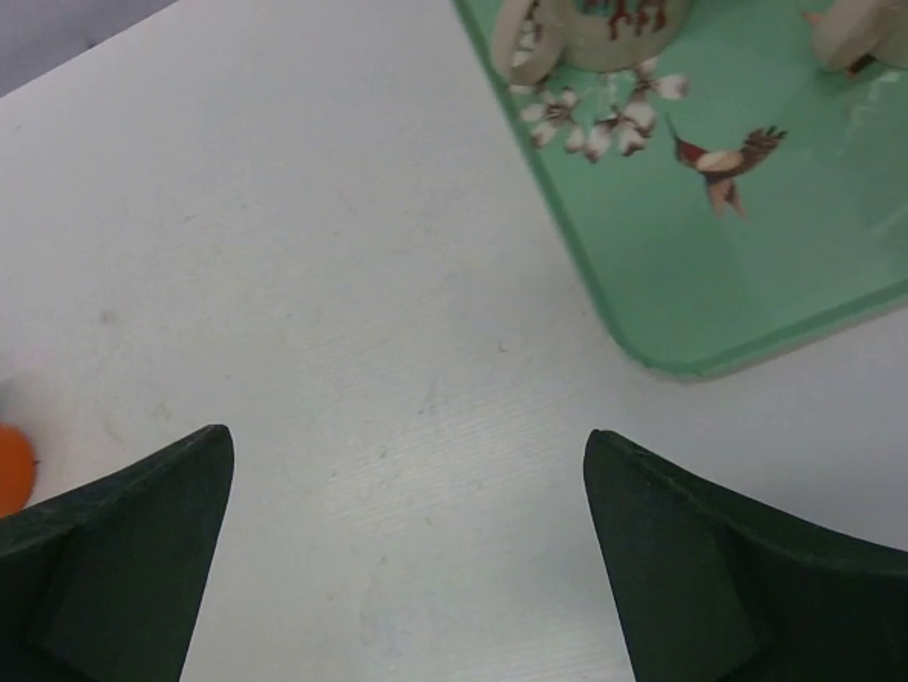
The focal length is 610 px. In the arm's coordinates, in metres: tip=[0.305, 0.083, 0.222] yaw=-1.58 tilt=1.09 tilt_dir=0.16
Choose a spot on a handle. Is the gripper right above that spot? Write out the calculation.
Handle: pixel (530, 72)
Where the gripper would land: (528, 468)
Gap right in the picture ≈ 0.014 m
Gap up in the picture ≈ 0.244 m
Picture right, in the arm's axes = (cos(yaw), sin(yaw)) = (cos(-1.58), sin(-1.58)) = (-0.009, -1.000)
Picture up, in the arm's axes = (-sin(yaw), cos(yaw)) = (1.000, -0.009)
Move = gap right × picture right + gap up × picture up = 0.014 × (-0.009, -1.000) + 0.244 × (1.000, -0.009) = (0.244, -0.016) m
Target = tip + move = (0.305, 0.083) + (0.244, -0.016) = (0.549, 0.067) m
Length of the move = √(0.244² + (-0.016)²) = 0.245 m
Lined up (within 0.02 m)? 0.245 ≥ 0.02, so no
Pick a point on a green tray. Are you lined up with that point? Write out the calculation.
Green tray: pixel (703, 290)
Where the gripper would land: (528, 468)
Gap right in the picture ≈ 0.104 m
Gap up in the picture ≈ 0.100 m
Picture right, in the arm's axes = (cos(yaw), sin(yaw)) = (cos(-1.58), sin(-1.58)) = (-0.009, -1.000)
Picture up, in the arm's axes = (-sin(yaw), cos(yaw)) = (1.000, -0.009)
Move = gap right × picture right + gap up × picture up = 0.104 × (-0.009, -1.000) + 0.100 × (1.000, -0.009) = (0.099, -0.105) m
Target = tip + move = (0.305, 0.083) + (0.099, -0.105) = (0.404, -0.022) m
Length of the move = √(0.099² + (-0.105)²) = 0.144 m
Lined up (within 0.02 m)? 0.144 ≥ 0.02, so no
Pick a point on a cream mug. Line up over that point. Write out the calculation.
Cream mug: pixel (587, 34)
Where the gripper would land: (528, 468)
Gap right in the picture ≈ 0.049 m
Gap up in the picture ≈ 0.254 m
Picture right, in the arm's axes = (cos(yaw), sin(yaw)) = (cos(-1.58), sin(-1.58)) = (-0.009, -1.000)
Picture up, in the arm's axes = (-sin(yaw), cos(yaw)) = (1.000, -0.009)
Move = gap right × picture right + gap up × picture up = 0.049 × (-0.009, -1.000) + 0.254 × (1.000, -0.009) = (0.254, -0.051) m
Target = tip + move = (0.305, 0.083) + (0.254, -0.051) = (0.559, 0.032) m
Length of the move = √(0.254² + (-0.051)²) = 0.259 m
Already lined up (within 0.02 m)? 0.259 ≥ 0.02, so no
